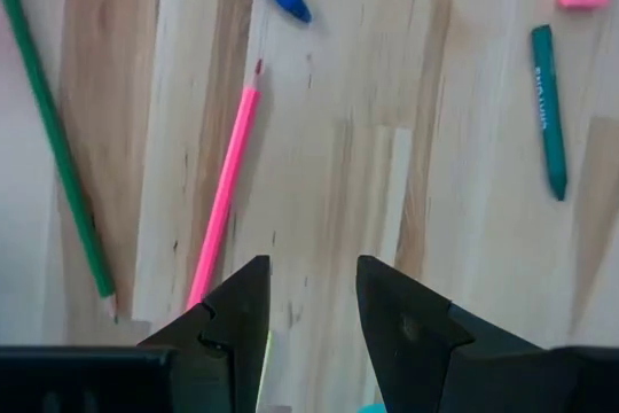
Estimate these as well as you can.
the green pencil seen at (83, 230) along-axis offset from the gripper tips (millimetres):
70
L/R offset from the jaws to the pink pencil seen at (249, 102) (millimetres; use signs: + is right):
-28
the pink pencil seen at (249, 102) vertical alignment error from the gripper axis, hand camera (millimetres; positive means down):
-43
lateral correction for the green pencil seen at (83, 230) (millimetres; positive means right):
-110
gripper centering move for the teal crayon seen at (547, 86) (millimetres; positive means right and down):
124, -50
